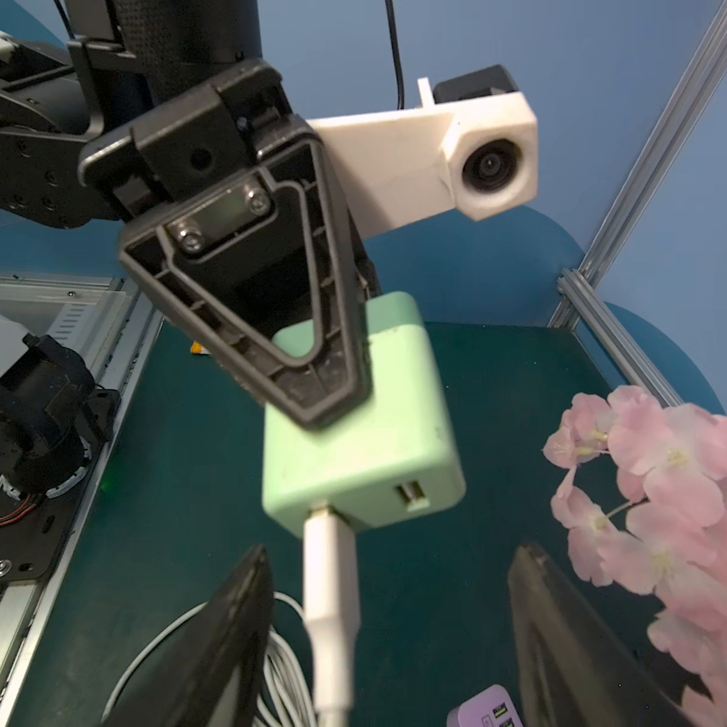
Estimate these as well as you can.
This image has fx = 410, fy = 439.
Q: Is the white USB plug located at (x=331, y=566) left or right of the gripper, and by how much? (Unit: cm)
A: left 1.6
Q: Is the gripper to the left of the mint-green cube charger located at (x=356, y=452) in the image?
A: No.
